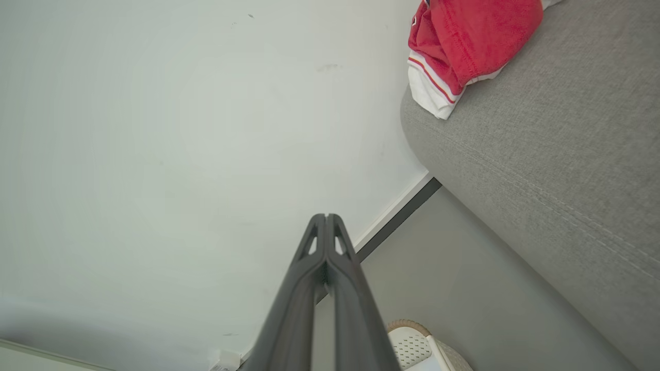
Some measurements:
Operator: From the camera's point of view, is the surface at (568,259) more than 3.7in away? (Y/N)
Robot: Y
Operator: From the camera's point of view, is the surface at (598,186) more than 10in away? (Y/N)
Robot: N
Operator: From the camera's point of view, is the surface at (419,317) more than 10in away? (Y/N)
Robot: Y
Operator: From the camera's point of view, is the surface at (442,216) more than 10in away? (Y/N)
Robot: Y
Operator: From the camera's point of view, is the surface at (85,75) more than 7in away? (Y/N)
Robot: Y
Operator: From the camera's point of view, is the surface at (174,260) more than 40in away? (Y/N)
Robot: N
